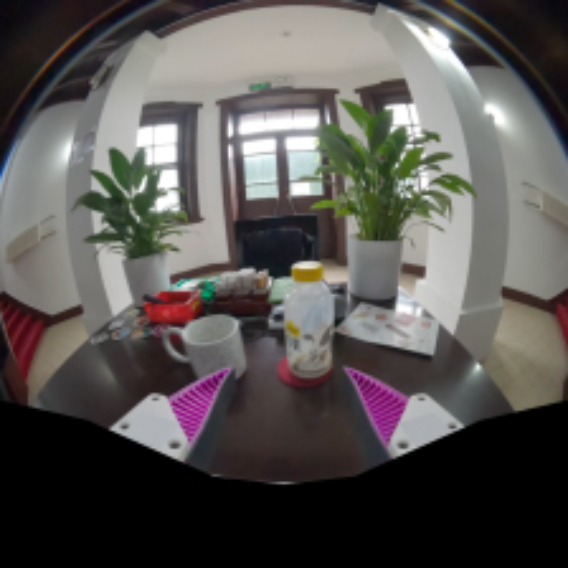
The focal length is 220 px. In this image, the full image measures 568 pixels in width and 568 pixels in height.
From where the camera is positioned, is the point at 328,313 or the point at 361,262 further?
the point at 361,262

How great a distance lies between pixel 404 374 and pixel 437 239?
1.223m

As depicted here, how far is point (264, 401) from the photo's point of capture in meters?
0.277

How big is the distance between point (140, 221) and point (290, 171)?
10.891 feet

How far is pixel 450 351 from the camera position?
0.311m

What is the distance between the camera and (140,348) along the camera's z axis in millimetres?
395

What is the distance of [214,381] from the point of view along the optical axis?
122mm

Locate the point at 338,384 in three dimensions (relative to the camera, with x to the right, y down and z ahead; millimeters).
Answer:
(80, 149, 297)

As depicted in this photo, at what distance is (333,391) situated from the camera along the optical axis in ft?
0.932

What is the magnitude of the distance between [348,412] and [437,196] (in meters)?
0.557

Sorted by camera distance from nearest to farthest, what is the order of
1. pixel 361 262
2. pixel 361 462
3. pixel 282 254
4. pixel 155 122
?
pixel 361 462 → pixel 361 262 → pixel 282 254 → pixel 155 122

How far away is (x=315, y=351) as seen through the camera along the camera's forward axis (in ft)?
0.950

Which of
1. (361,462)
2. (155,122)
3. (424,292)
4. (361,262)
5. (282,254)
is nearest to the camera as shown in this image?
(361,462)

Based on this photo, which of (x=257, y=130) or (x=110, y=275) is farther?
(x=257, y=130)

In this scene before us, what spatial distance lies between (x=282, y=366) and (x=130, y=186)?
630 mm

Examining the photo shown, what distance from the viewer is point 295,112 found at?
2962 millimetres

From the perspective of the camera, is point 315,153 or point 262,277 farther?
point 315,153

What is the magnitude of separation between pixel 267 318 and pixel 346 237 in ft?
10.081

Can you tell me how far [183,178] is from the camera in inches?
120.37

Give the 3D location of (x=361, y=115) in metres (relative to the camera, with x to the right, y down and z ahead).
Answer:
(0.224, -0.490, 0.476)

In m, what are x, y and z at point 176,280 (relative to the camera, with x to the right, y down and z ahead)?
(-1.717, -0.049, 3.230)

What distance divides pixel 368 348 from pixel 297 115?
396.3 cm

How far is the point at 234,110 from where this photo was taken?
293.0 centimetres
